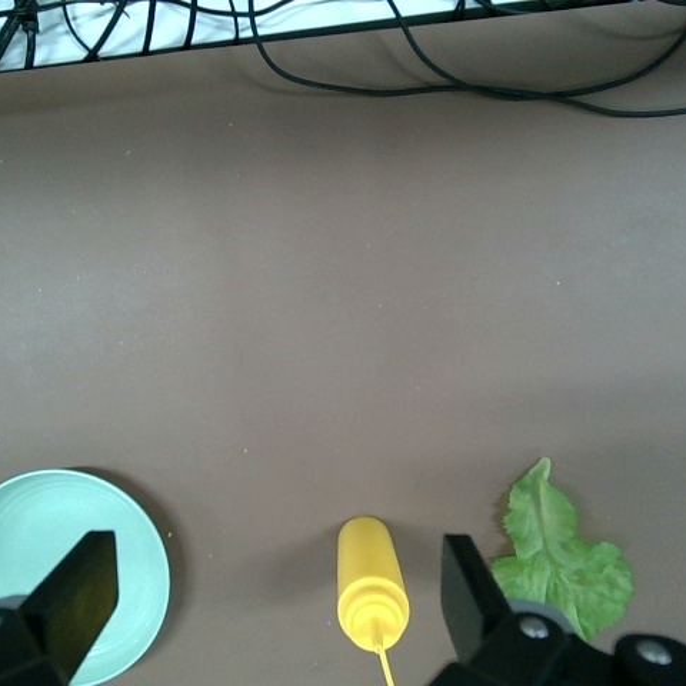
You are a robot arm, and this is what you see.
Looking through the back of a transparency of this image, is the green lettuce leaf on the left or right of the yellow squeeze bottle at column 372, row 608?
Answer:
left
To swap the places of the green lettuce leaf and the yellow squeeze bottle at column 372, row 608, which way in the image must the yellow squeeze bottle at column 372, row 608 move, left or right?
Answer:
right
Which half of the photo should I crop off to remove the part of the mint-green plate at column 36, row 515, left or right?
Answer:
left
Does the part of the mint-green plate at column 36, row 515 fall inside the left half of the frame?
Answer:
yes
